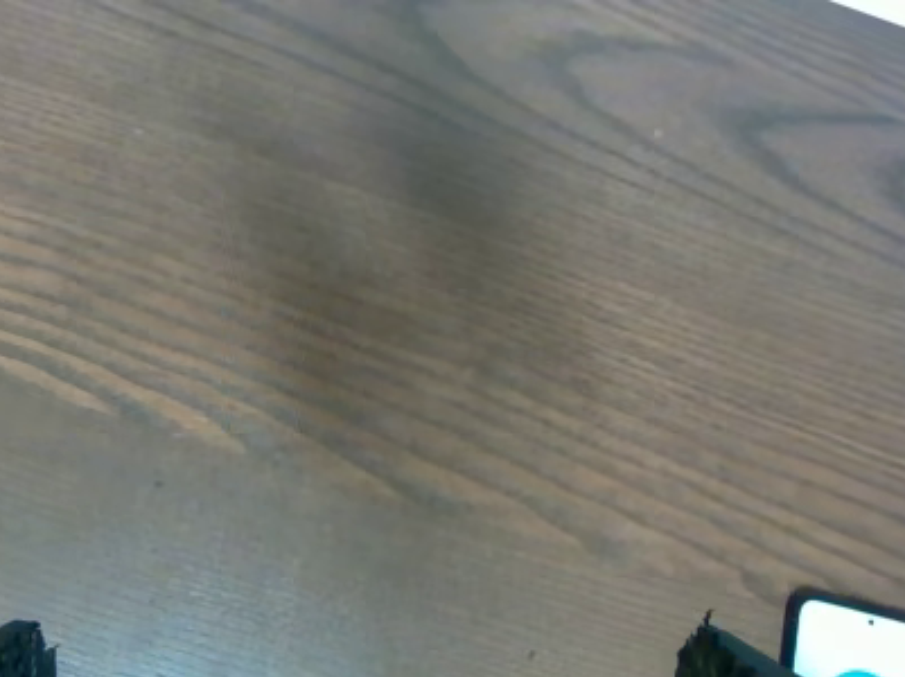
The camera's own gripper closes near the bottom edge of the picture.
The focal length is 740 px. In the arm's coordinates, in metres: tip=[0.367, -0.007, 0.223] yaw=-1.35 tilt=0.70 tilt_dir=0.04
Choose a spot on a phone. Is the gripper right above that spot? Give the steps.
Phone: pixel (858, 646)
Spot straight below the gripper: (286, 605)
Gap right in the image ≈ 0.266 m
Gap up in the image ≈ -0.017 m
Image right, in the arm's axes = (cos(yaw), sin(yaw)) = (cos(-1.35), sin(-1.35)) = (0.219, -0.976)
Image up, in the arm's axes = (-sin(yaw), cos(yaw)) = (0.976, 0.219)
Move = gap right · image right + gap up · image up = 0.266 · (0.219, -0.976) + (-0.017) · (0.976, 0.219) = (0.042, -0.263) m
Goal = tip + move = (0.367, -0.007) + (0.042, -0.263) = (0.409, -0.270) m
Distance to move = √(0.042² + (-0.263)²) = 0.266 m
Lined up (within 0.02 m)? 0.266 ≥ 0.02, so no
